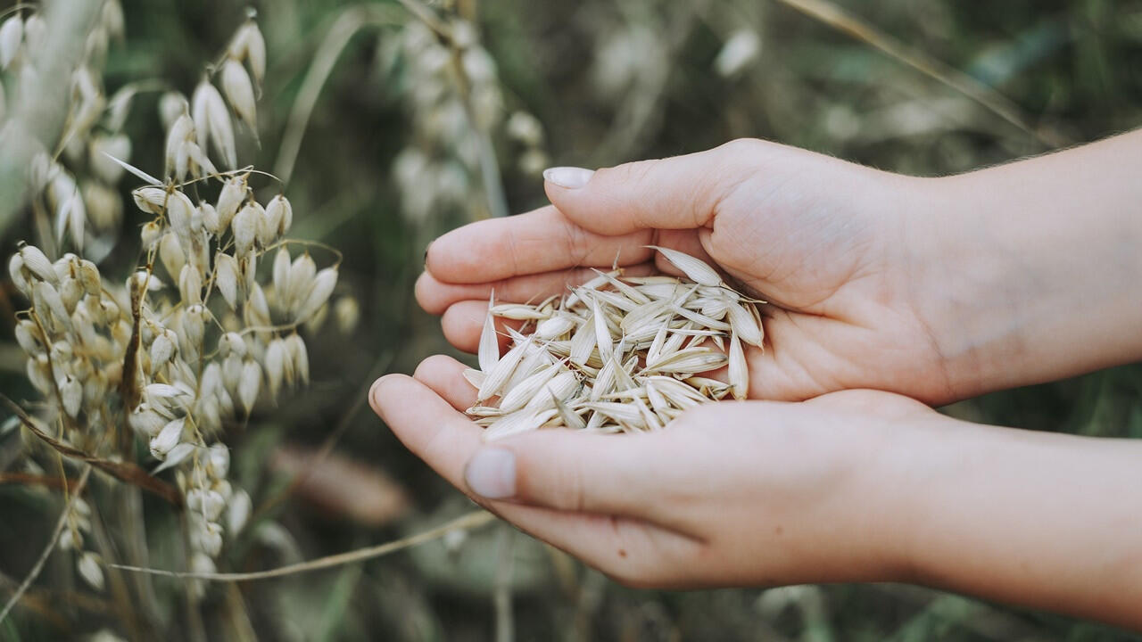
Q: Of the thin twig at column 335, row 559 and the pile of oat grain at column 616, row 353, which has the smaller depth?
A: the thin twig
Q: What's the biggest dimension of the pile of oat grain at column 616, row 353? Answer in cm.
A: 9 cm
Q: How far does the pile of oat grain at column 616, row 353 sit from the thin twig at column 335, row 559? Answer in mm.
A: 106 mm
